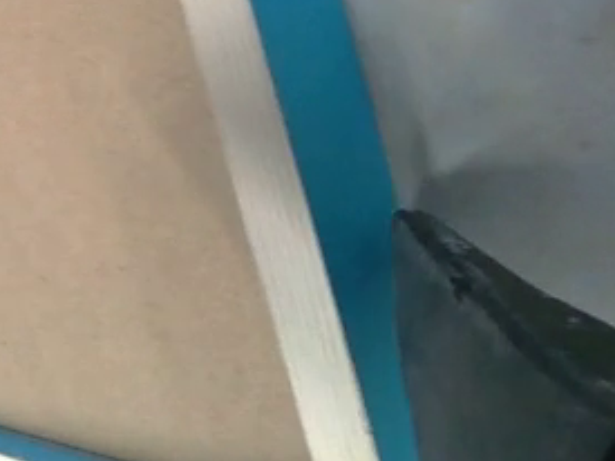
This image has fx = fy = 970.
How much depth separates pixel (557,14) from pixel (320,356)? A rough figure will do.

3 cm

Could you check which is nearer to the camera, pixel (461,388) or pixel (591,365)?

Pixel (591,365)

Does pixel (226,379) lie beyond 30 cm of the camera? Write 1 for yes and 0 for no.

0

